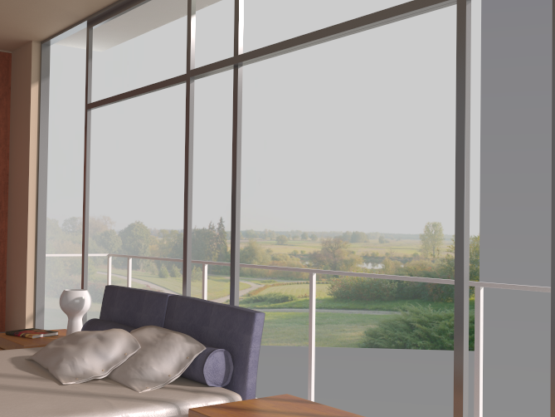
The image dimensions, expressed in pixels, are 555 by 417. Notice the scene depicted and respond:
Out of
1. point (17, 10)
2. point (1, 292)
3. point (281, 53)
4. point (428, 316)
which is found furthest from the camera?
point (428, 316)

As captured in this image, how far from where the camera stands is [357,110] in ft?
78.7

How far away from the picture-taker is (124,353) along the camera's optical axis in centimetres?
377

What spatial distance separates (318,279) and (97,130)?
8721mm

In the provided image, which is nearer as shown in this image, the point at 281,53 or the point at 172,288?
the point at 281,53

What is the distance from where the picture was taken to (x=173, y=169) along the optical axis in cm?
2394

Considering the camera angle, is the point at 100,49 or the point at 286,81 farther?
the point at 286,81

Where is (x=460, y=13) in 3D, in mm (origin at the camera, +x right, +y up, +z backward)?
(794, 846, -3269)

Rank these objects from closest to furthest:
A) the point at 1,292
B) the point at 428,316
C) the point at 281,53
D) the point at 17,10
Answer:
the point at 281,53
the point at 17,10
the point at 1,292
the point at 428,316

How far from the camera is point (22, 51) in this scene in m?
7.20

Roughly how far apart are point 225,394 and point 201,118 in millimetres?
20998

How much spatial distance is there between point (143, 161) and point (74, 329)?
63.3 feet

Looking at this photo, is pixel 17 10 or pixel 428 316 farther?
pixel 428 316

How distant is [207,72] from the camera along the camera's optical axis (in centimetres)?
481

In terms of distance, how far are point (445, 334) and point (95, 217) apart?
11.9 metres

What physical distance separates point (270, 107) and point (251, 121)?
2.46 feet

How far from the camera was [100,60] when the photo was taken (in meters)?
24.1

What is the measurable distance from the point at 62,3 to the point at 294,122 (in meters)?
18.3

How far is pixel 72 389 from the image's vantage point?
3.47m

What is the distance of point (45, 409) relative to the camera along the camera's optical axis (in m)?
3.07

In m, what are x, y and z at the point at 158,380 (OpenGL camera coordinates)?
(-0.58, -0.84, -3.55)

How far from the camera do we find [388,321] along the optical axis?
23781 millimetres

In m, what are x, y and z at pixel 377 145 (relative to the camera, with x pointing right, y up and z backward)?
(3.19, 2.01, -23.96)
